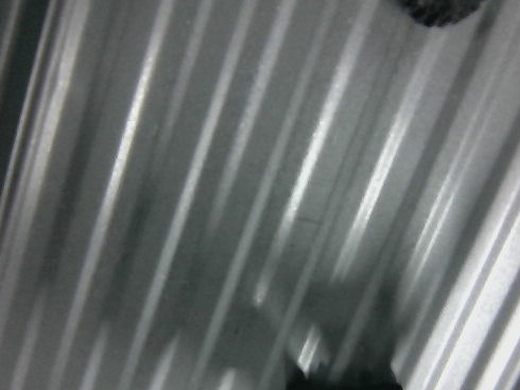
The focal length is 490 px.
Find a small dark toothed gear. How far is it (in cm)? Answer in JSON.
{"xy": [431, 3], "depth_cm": 12.1}
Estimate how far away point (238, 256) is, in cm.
14.4
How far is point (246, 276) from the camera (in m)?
0.14
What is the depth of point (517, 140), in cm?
13.8
